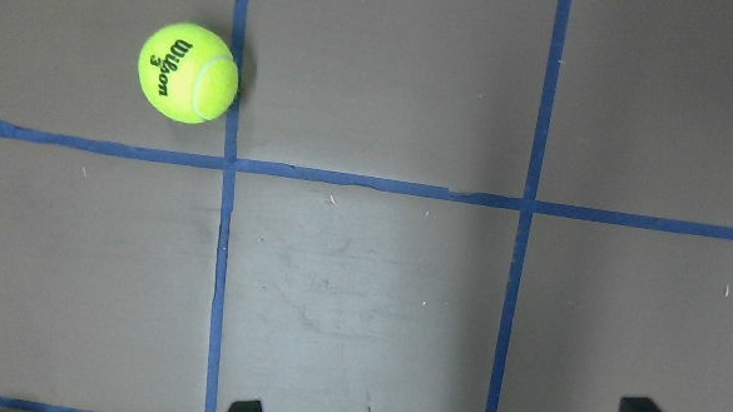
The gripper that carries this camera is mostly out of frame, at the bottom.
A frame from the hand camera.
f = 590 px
<question>my fingertips and the tennis ball near <188, 69>, less than 10 centimetres apart? (Y/N)</question>
<answer>N.</answer>
